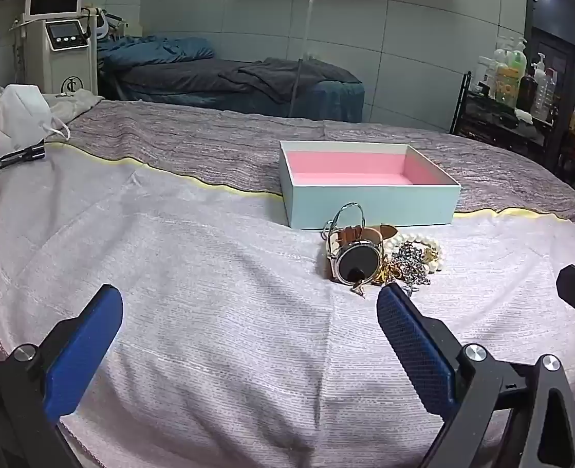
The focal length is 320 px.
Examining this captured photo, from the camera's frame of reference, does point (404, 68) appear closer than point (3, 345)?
No

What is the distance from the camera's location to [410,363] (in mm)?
88

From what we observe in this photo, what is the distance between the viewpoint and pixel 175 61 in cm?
157.9

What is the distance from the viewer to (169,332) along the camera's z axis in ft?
0.641

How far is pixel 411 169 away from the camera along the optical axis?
16.94 inches

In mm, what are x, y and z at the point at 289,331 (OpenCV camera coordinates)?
(3, 67, 210)

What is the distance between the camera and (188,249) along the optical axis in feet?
0.860

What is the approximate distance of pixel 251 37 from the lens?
5.789 feet

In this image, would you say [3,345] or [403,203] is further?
[403,203]

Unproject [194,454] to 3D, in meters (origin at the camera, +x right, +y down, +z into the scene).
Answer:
(-0.053, 0.146, 0.162)

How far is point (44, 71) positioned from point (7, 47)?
567 millimetres

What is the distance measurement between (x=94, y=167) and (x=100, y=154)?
2.23 inches

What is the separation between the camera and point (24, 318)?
164 mm

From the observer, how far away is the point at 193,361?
0.597 feet

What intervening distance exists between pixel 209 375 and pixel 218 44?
2.289 meters

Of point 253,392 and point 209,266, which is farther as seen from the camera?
point 209,266

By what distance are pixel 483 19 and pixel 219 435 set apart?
1.713 metres

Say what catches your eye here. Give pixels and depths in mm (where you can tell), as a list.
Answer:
- open light-blue box (372,202): 314 mm
- silver chain (411,267)
- watch (358,260): 251 mm
- white bag (23,115): 310 mm
- pearl bracelet (433,246)
- silver ring hoop (347,218)
